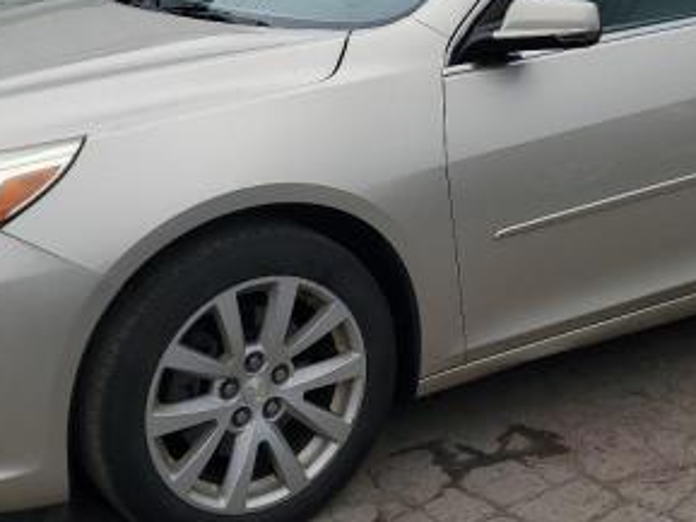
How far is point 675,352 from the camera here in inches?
152

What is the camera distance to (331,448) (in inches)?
115

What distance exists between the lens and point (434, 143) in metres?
2.83

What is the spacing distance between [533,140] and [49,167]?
1163 mm

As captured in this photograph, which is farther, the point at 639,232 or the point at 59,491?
the point at 639,232

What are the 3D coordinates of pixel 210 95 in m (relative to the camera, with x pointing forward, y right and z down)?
(2.68, -0.30, -0.37)

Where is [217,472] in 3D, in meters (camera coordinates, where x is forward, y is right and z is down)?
(2.83, -0.29, 0.48)

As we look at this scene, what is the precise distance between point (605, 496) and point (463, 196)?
0.83 meters

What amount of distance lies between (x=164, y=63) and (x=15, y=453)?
0.93 metres

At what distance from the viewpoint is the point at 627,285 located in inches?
128

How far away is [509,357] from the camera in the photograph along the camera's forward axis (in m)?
3.14

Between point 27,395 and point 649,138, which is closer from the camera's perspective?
point 27,395

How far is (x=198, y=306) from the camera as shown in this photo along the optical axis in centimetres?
261

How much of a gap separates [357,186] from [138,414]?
68 cm

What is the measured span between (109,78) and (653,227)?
1477mm

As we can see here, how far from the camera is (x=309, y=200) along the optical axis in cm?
268

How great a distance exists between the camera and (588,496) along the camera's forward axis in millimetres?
3041

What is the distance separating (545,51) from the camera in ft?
9.89

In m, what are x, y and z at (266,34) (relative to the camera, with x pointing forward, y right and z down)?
(2.99, -0.20, -0.56)

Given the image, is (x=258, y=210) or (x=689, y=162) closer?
(x=258, y=210)

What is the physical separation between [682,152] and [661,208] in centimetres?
16
